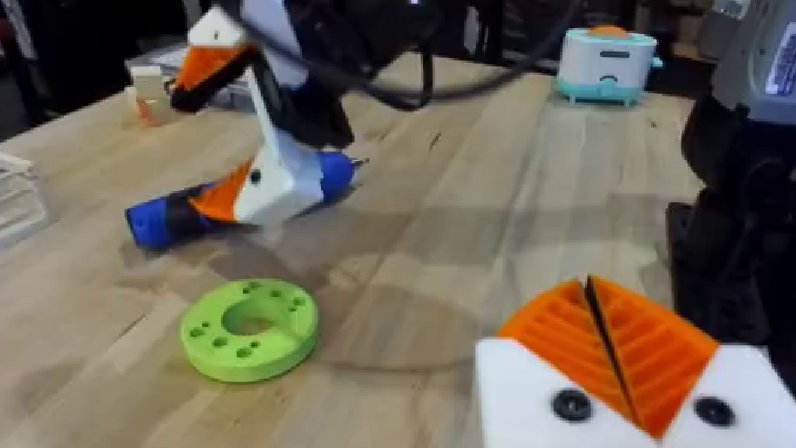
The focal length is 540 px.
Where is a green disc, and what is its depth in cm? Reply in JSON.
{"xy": [251, 321], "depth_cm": 38.9}
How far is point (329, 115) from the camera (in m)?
0.36
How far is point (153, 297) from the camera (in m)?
0.41
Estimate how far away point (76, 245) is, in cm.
44.8
